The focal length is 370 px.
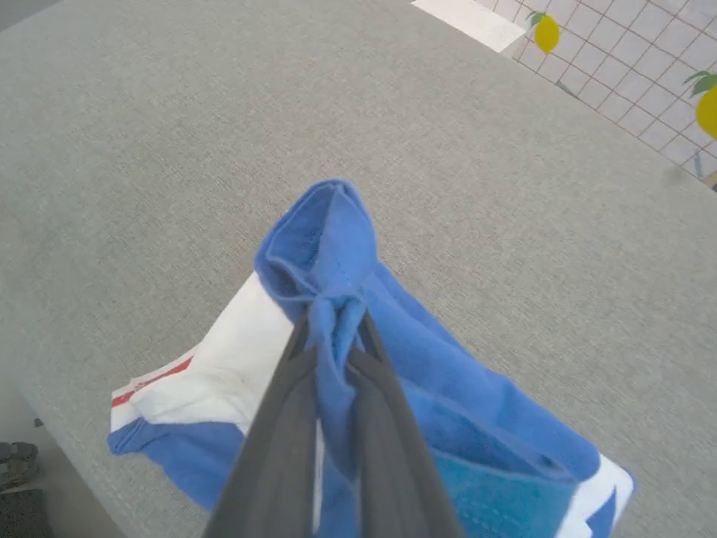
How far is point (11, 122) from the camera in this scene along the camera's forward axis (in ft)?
0.89

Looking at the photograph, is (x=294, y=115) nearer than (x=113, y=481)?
No

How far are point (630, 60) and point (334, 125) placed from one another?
716 mm

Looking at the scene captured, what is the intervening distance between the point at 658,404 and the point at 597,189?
16.2 centimetres

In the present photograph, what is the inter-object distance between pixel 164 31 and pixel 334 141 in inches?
8.32

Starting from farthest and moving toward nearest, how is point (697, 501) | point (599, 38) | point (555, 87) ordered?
1. point (599, 38)
2. point (555, 87)
3. point (697, 501)

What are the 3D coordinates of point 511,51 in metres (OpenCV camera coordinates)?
(0.317, -0.451, 0.793)

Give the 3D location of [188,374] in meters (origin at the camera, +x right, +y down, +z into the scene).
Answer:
(-0.088, 0.055, 0.185)

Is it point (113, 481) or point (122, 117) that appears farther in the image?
point (122, 117)

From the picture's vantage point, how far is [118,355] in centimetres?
21.9

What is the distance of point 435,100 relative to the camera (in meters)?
0.33

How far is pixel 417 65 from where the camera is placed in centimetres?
34.5

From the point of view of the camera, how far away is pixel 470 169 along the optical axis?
0.30 metres

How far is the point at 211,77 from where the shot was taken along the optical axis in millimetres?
305

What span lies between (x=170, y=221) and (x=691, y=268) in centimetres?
38.0

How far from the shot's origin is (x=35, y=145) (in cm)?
26.4

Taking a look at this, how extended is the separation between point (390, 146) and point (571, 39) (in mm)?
693

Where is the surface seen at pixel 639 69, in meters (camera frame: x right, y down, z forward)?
(0.514, -0.367, 0.709)

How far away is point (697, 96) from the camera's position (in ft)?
2.23

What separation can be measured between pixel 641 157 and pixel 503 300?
220 millimetres

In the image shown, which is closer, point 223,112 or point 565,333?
point 565,333

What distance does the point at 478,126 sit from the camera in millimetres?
319

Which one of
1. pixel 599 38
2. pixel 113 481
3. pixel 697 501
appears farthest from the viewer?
pixel 599 38
